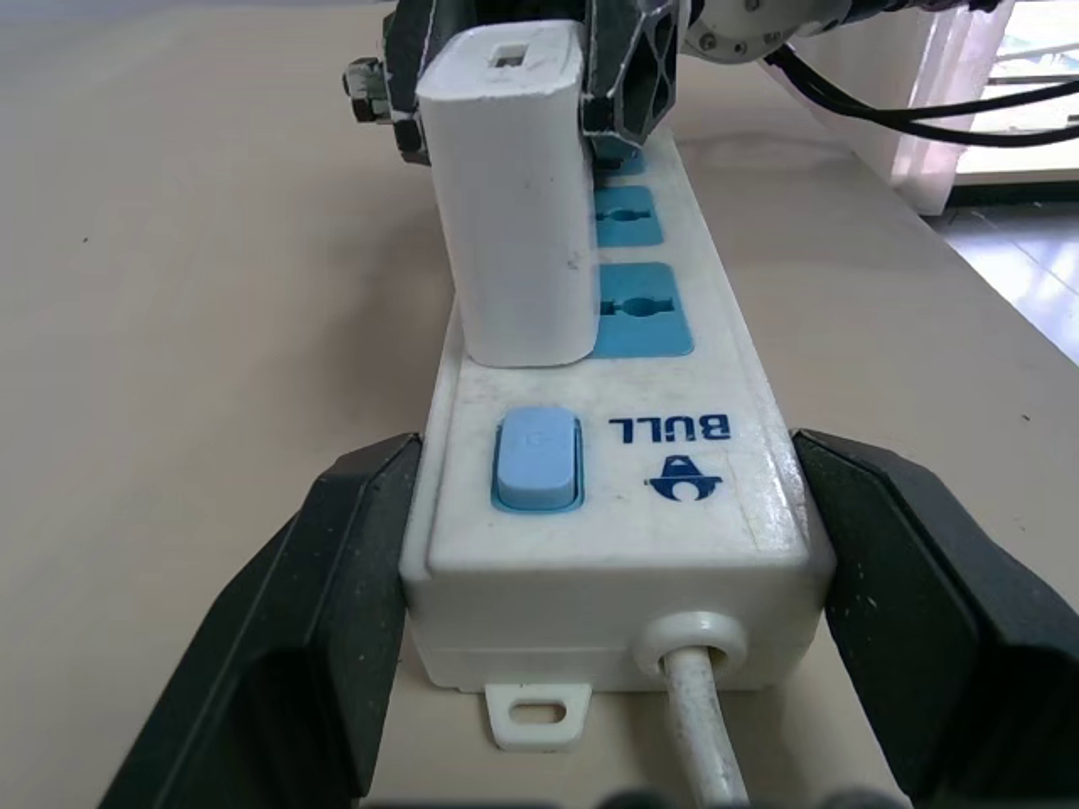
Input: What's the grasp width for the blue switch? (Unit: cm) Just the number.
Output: 1.2
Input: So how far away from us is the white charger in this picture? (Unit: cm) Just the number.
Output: 9.5
